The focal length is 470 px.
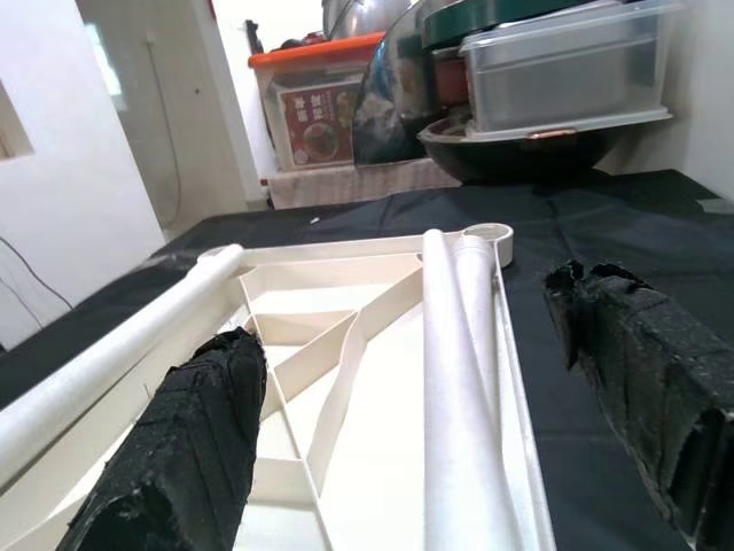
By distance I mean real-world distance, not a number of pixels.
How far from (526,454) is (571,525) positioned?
3.6 cm

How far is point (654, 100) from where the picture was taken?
634 mm

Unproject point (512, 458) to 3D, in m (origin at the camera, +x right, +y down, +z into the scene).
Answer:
(0.070, 0.092, 0.226)

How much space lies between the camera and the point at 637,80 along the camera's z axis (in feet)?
2.071

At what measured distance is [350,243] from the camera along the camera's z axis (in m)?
0.527

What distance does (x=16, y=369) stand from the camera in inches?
17.18

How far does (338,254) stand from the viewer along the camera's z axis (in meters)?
0.526

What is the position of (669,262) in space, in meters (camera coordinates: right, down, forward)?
(0.283, -0.006, 0.435)

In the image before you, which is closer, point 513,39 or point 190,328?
point 190,328

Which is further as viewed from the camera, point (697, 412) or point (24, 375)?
point (24, 375)

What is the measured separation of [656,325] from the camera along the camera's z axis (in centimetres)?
7.2

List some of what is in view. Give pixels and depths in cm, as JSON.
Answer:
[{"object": "white tube", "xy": [459, 379], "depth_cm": 23.7}]

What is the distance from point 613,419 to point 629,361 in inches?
0.56

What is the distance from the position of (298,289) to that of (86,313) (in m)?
0.251

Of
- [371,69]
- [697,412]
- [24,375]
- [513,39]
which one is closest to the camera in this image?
[697,412]

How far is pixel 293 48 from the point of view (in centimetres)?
107.0

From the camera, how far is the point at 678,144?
2.159 ft

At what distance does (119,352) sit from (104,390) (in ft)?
0.101
